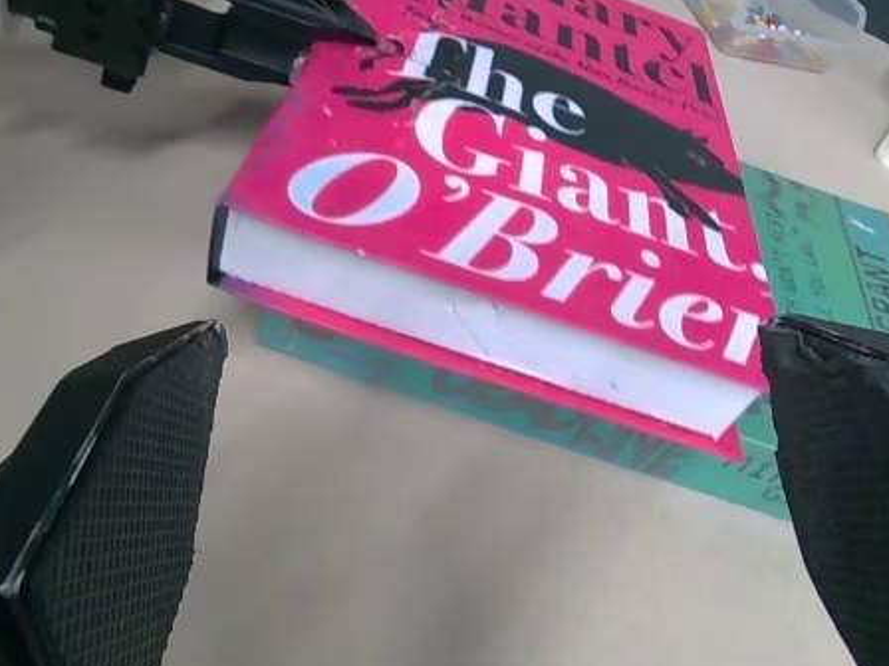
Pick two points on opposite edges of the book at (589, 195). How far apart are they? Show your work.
Actual size ≈ 16.7 cm
Edge pixels: (287, 95), (758, 252)
Apparent size = sqrt((758 - 287)^2 + (252 - 95)^2) = 496 px
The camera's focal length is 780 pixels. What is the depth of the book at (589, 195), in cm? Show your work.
Depth = focal length * actual size / apparent size = 780 * 16.7 / 496 = 26.3 cm
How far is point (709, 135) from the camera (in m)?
0.31
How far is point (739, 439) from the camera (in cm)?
24.4
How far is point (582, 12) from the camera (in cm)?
35.4
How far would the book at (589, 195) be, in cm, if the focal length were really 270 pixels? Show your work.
Depth = focal length * actual size / apparent size = 270 * 16.7 / 496 = 9.1 cm
